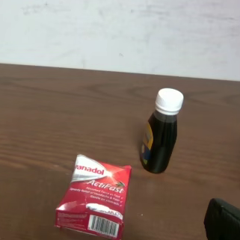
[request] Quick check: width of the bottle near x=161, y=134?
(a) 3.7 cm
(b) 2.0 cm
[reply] a
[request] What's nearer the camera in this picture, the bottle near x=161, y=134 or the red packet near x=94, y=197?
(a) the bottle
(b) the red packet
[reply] b
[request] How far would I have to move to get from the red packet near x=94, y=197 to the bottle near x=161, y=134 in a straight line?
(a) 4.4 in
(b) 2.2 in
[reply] a
